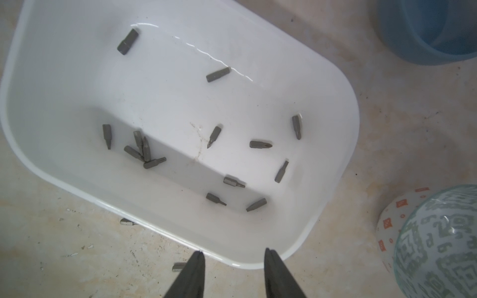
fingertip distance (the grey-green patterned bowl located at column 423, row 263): 16 centimeters.
